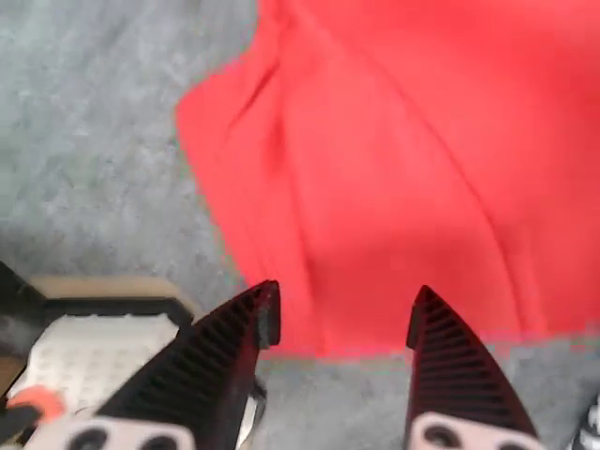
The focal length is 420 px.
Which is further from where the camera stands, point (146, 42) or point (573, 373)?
point (573, 373)

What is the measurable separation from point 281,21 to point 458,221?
8.6cm

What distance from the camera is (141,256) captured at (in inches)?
6.43

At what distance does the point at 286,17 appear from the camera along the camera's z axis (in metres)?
0.120

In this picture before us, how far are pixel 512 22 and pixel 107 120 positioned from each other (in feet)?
0.406

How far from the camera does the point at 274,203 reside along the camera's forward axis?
0.149m

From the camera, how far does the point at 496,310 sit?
16.5 cm

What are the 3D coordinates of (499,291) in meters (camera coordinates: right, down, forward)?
(0.076, 0.026, 0.160)

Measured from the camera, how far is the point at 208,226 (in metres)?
0.155

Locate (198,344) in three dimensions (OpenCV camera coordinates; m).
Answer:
(-0.023, 0.029, 0.101)

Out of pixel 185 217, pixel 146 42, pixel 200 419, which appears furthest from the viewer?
pixel 185 217

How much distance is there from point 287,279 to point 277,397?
67 millimetres

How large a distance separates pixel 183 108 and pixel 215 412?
0.092m

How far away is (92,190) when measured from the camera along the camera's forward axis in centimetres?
15.1

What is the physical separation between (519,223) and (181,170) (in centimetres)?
11.7

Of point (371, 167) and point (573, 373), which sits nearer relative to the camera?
point (371, 167)

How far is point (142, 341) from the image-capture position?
0.167 m

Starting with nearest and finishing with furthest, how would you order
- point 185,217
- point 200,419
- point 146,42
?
point 200,419, point 146,42, point 185,217

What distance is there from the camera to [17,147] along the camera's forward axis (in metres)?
0.144

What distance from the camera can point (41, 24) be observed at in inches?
4.92

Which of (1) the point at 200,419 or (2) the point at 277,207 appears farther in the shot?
(2) the point at 277,207

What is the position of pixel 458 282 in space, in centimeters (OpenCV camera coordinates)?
(6.1, 2.3, 16.0)

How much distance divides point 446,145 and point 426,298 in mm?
49
